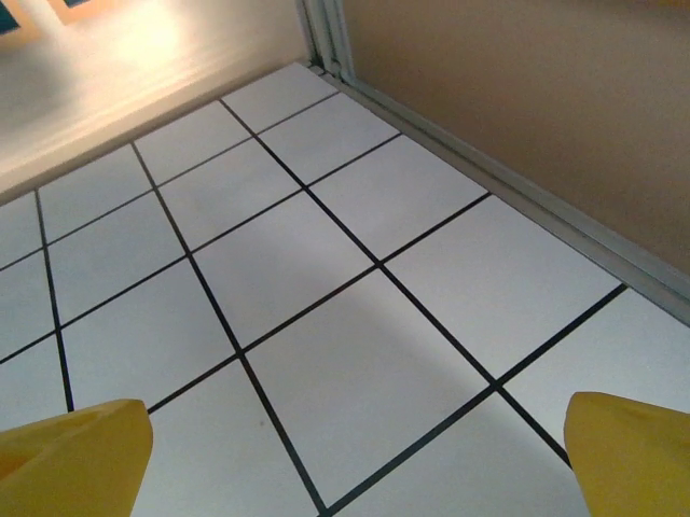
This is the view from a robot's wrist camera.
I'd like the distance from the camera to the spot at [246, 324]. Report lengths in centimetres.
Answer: About 26.2 centimetres from the camera.
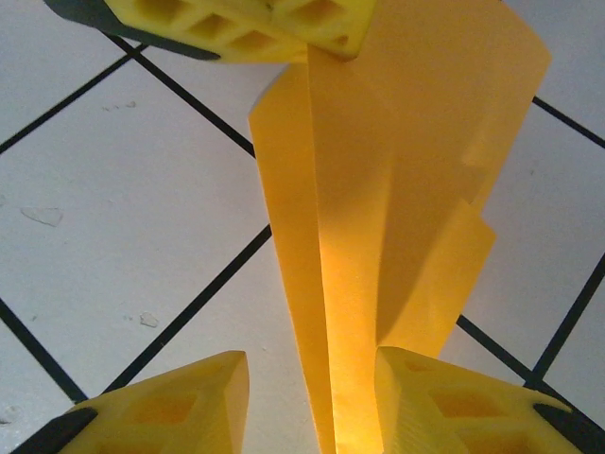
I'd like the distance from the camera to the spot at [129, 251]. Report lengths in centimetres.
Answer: About 13.2 centimetres from the camera.
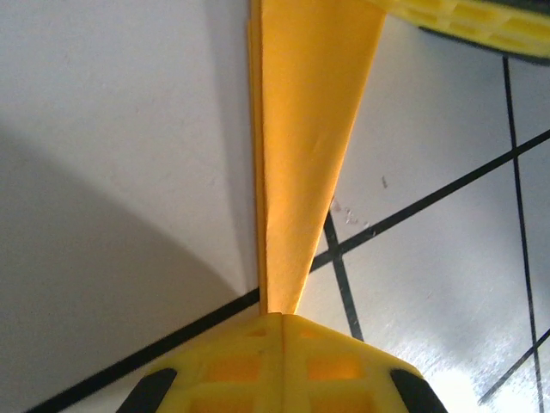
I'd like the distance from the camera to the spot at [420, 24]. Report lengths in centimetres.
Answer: About 10.2 centimetres from the camera.
